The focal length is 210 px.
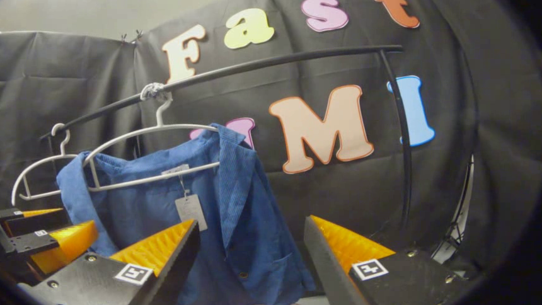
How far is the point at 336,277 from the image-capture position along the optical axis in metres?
0.079

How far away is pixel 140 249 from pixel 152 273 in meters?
0.036

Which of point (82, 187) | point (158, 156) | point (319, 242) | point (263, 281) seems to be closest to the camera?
point (319, 242)

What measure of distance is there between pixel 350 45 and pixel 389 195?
70.5 cm

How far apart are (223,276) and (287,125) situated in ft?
1.956

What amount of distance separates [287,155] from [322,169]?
0.483 ft

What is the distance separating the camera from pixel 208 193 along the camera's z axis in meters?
0.392

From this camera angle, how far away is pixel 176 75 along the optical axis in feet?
2.786

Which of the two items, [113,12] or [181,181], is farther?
[113,12]

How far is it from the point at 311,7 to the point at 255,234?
105.9 centimetres

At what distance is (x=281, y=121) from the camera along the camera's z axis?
745 mm

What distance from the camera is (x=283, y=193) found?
77.8 cm

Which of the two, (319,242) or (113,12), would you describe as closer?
(319,242)

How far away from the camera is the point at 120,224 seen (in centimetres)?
25.9

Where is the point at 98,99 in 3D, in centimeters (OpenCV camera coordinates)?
(-81.7, -27.4, 66.5)

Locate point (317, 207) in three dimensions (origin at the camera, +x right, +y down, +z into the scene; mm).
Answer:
(185, 246, 752)

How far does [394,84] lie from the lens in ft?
1.019

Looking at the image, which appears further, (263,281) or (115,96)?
(115,96)

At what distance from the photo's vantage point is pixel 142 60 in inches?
35.15

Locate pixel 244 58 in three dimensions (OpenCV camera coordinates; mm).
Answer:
(-106, -465, 785)

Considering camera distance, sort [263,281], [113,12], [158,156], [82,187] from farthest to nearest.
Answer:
[113,12]
[263,281]
[158,156]
[82,187]

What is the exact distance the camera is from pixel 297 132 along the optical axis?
729 millimetres

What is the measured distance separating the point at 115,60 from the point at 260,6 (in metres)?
0.875
